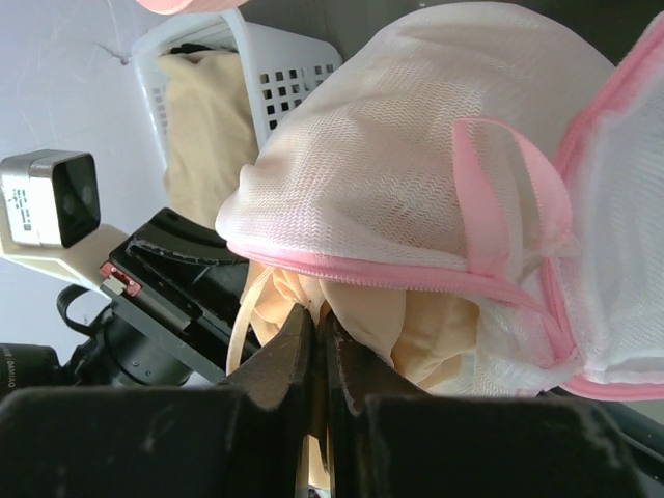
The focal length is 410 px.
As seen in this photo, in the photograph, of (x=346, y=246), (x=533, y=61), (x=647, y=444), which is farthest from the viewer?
(x=647, y=444)

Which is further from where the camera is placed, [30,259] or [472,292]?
[30,259]

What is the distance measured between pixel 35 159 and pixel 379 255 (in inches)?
6.99

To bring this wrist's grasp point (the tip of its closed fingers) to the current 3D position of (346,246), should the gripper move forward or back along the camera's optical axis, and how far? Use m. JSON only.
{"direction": "back", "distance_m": 0.045}

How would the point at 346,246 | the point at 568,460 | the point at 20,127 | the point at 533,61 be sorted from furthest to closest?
the point at 20,127, the point at 533,61, the point at 346,246, the point at 568,460

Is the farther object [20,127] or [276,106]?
[20,127]

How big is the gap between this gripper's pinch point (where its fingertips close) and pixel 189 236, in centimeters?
10.7

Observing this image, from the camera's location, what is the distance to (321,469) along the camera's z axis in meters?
0.108

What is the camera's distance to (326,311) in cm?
12.4

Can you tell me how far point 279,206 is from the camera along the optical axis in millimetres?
113

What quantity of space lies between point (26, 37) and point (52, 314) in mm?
344

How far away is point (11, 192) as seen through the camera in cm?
18.6

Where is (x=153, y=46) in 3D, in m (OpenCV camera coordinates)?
(-0.199, -0.229, 0.447)

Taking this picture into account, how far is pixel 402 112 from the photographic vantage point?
12.5 cm

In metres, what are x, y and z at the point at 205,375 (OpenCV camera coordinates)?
(-0.065, 0.063, 0.210)

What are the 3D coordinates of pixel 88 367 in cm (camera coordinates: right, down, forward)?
(-13.7, 6.5, 22.7)

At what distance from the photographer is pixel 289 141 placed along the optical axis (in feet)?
0.417

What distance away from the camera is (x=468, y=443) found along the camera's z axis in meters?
0.031

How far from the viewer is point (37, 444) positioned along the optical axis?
3.1 cm

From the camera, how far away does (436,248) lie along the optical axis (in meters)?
0.111

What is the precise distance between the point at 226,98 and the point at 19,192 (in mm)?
198

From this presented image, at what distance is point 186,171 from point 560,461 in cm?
47.4

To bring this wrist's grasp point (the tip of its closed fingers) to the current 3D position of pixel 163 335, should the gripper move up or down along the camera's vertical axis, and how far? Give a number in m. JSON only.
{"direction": "down", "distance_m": 0.021}

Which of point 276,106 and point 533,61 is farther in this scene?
point 276,106

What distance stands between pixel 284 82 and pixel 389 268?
9.01 inches

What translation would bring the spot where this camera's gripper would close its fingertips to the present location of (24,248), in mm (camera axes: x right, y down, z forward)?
(-146, -22, 47)
